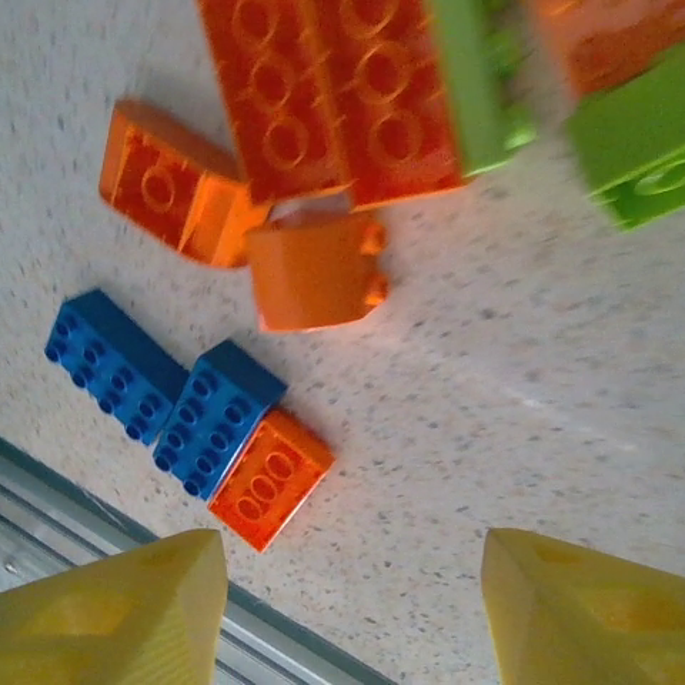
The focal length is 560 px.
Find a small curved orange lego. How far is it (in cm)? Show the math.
Position in the image: (169, 179)
Opposite edges: (149, 231), (207, 143)
Apparent size = sqrt((207 - 149)^2 + (231 - 143)^2) = 105 px
True size: about 3.5 cm
Distance = focal length * true size / apparent size = 560 * 3.5 / 105 = 18.7 cm
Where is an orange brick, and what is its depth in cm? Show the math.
Position in the image: (283, 463)
Opposite edges: (241, 456), (300, 503)
Apparent size = sqrt((300 - 241)^2 + (503 - 456)^2) = 75 px
True size: about 3.1 cm
Distance = focal length * true size / apparent size = 560 * 3.1 / 75 = 23.1 cm
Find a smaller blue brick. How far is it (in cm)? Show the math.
Position in the image: (230, 393)
Opposite edges: (180, 396), (245, 442)
Apparent size = sqrt((245 - 180)^2 + (442 - 396)^2) = 80 px
True size: about 3.2 cm
Distance = focal length * true size / apparent size = 560 * 3.2 / 80 = 22.4 cm
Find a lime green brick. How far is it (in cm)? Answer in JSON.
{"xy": [667, 139], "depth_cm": 10.9}
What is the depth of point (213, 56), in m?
0.15
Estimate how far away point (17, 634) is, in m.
0.06
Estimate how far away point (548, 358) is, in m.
0.17
